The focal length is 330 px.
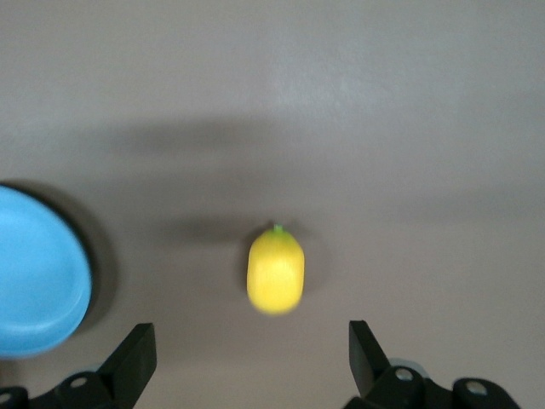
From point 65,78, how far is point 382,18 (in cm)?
31.2

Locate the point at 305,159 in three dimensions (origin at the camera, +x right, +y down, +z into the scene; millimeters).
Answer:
(32, -48, 344)

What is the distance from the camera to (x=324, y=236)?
0.367m

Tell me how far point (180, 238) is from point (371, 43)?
28.0 centimetres

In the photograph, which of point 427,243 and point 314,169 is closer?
point 314,169

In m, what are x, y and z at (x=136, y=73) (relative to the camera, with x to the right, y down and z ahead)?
(-0.135, -0.129, 0.320)

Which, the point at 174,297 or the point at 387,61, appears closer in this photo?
the point at 387,61

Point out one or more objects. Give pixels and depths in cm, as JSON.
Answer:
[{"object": "blue plate", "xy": [34, 281], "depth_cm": 37.0}, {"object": "lemon", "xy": [275, 270], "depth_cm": 31.5}]

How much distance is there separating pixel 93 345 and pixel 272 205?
11.18 inches

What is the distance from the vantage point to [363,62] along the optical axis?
319mm

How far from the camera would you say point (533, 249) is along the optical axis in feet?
1.226

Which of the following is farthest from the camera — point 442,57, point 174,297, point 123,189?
point 174,297

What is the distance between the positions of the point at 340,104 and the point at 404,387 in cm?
28.1

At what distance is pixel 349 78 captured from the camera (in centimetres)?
32.3

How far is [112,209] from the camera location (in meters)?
0.356

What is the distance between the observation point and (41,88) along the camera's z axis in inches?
12.71

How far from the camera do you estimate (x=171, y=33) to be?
12.24 inches

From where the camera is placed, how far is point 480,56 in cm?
31.9
